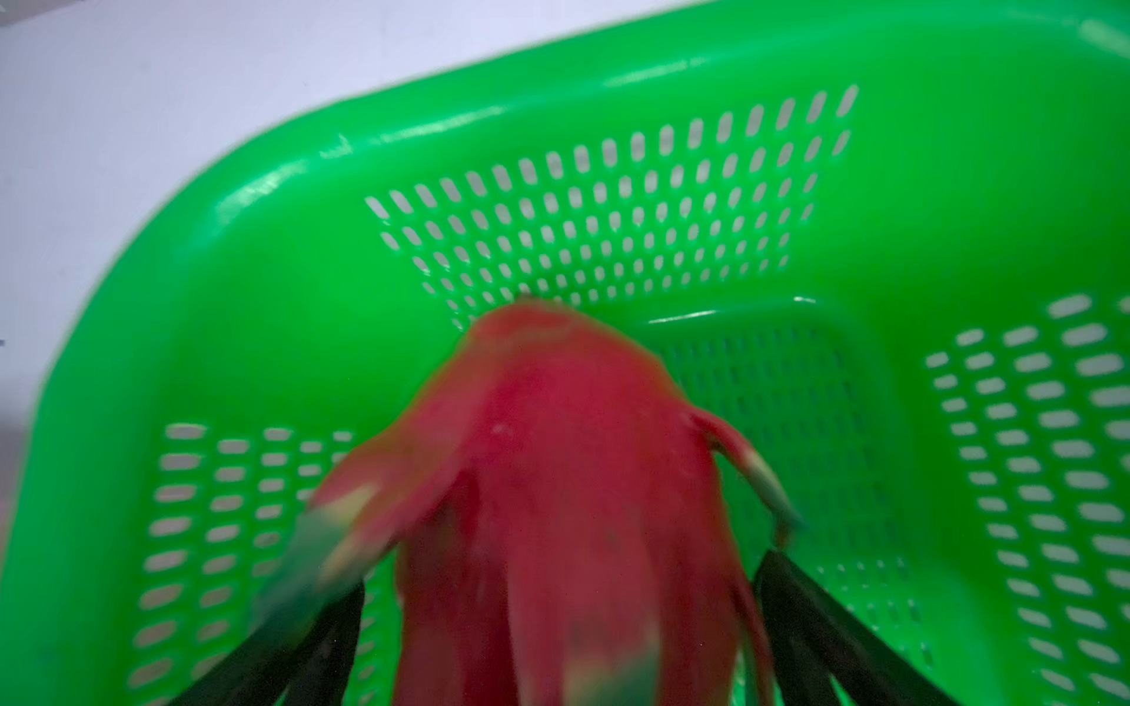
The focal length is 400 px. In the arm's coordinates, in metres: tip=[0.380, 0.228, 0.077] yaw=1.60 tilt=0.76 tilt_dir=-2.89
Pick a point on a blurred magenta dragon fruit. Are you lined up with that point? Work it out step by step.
Blurred magenta dragon fruit: at (568, 458)
Going straight down, the gripper lands at: (558, 573)
Offset right in the picture: about 0.006 m
Offset up in the picture: about 0.025 m
Picture right, in the arm's axes = (cos(yaw), sin(yaw)) = (cos(1.60), sin(1.60)) = (-0.029, 1.000)
Picture up, in the arm's axes = (-sin(yaw), cos(yaw)) = (-1.000, -0.029)
Move = offset right * picture right + offset up * picture up = 0.006 * (-0.029, 1.000) + 0.025 * (-1.000, -0.029) = (-0.025, 0.005) m
Goal = tip + move = (0.380, 0.228) + (-0.025, 0.005) = (0.355, 0.233) m
Distance to move = sqrt((-0.025)^2 + 0.005^2) = 0.025 m
Lined up (within 0.02 m)? 0.025 >= 0.02, so no
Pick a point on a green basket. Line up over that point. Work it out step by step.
Green basket: at (917, 153)
Going straight down, the gripper lands at: (558, 573)
Offset right in the picture: about 0.095 m
Offset up in the picture: about 0.095 m
Picture right, in the arm's axes = (cos(yaw), sin(yaw)) = (cos(1.60), sin(1.60)) = (-0.029, 1.000)
Picture up, in the arm's axes = (-sin(yaw), cos(yaw)) = (-1.000, -0.029)
Move = offset right * picture right + offset up * picture up = 0.095 * (-0.029, 1.000) + 0.095 * (-1.000, -0.029) = (-0.098, 0.092) m
Goal = tip + move = (0.380, 0.228) + (-0.098, 0.092) = (0.282, 0.320) m
Distance to move = sqrt((-0.098)^2 + 0.092^2) = 0.134 m
Lined up already (within 0.02 m)? 0.134 >= 0.02, so no
